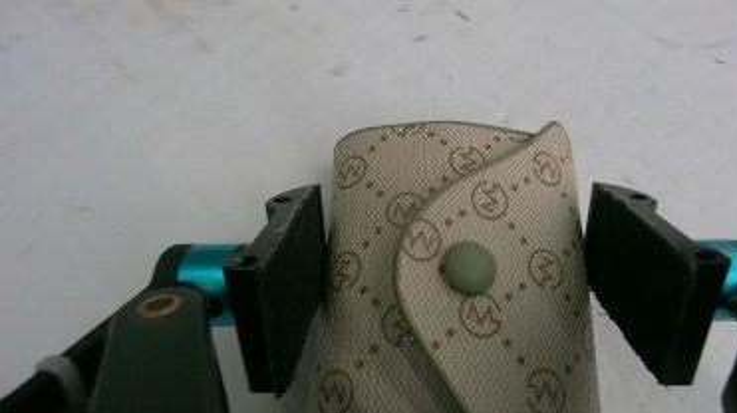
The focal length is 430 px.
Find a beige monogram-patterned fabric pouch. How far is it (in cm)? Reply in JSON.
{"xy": [453, 386], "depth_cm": 7.6}
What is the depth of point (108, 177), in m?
0.115
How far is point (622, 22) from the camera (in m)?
0.168
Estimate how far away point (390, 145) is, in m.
0.096
